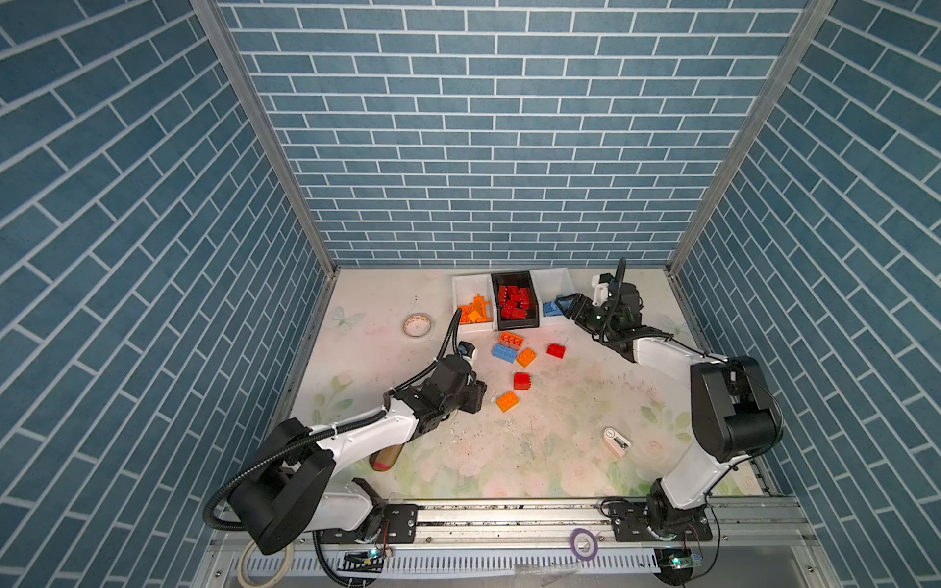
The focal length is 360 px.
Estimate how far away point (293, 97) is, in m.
0.848
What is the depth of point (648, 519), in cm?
73.5
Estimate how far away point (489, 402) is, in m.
0.928
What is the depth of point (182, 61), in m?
0.671
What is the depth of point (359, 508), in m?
0.611
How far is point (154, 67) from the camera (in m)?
0.610
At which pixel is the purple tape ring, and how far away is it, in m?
(584, 545), 0.733 m
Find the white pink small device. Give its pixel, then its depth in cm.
(615, 441), 84.9 cm
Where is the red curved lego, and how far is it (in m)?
(552, 349), 1.014 m
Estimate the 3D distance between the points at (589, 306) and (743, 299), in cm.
43.1
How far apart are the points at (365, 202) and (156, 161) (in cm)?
50.6
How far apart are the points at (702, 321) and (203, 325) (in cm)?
130.5
